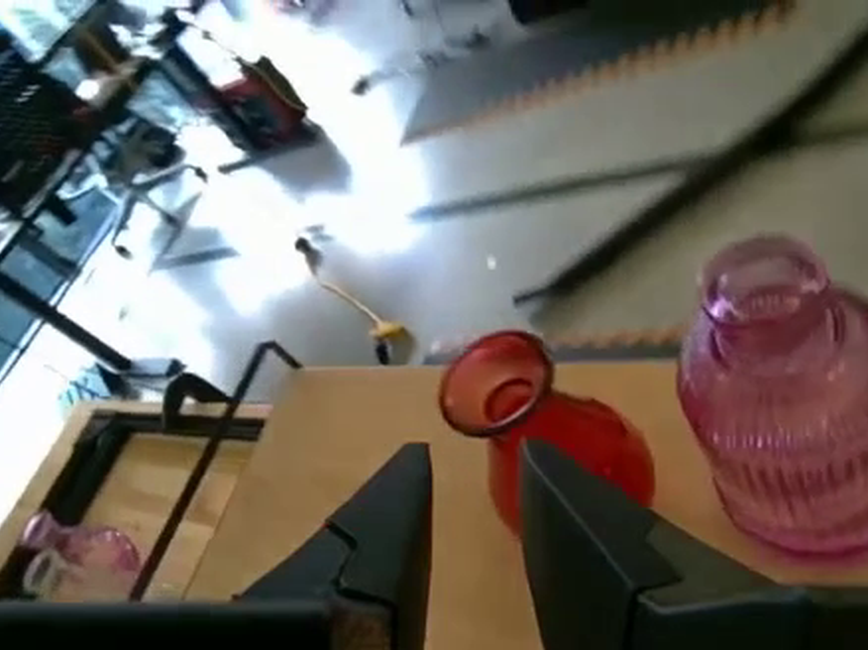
Q1. Along the direction of approach, how far does the pink vase lie ahead of the tips? Reply in plain English.
A1. The gripper's remaining advance to be level with the pink vase is 6.2 centimetres.

Q2. left or right of the gripper, the pink vase? Reply in plain English.
A2. With the gripper as reference, the pink vase sits to the right.

